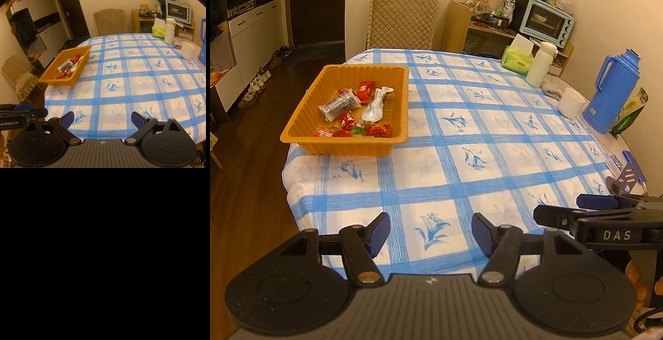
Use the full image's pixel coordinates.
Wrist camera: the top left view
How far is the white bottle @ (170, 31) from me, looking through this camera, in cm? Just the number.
42.0
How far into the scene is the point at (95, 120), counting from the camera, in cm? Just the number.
29.3
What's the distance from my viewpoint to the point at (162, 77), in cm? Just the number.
33.8
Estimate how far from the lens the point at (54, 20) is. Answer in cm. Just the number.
216.8
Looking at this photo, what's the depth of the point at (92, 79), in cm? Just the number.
41.2
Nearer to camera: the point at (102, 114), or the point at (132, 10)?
point at (102, 114)
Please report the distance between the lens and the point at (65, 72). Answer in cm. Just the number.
46.0
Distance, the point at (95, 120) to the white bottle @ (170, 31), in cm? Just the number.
66.7
